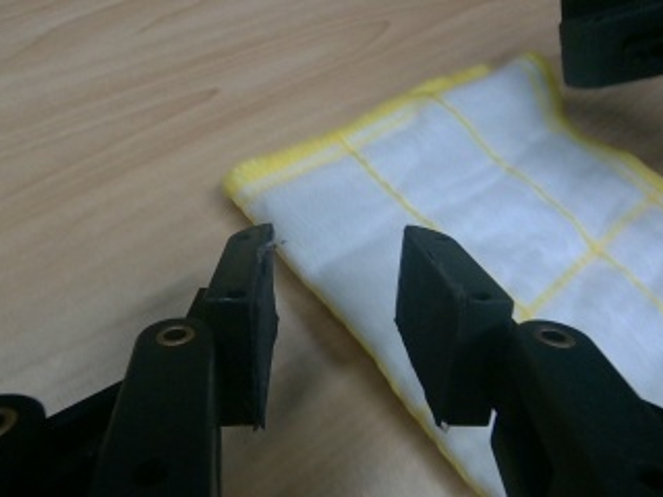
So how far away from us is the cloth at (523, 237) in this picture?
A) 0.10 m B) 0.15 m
B
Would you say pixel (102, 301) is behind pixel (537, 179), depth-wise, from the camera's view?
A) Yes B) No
B
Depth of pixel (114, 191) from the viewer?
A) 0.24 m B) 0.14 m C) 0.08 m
B
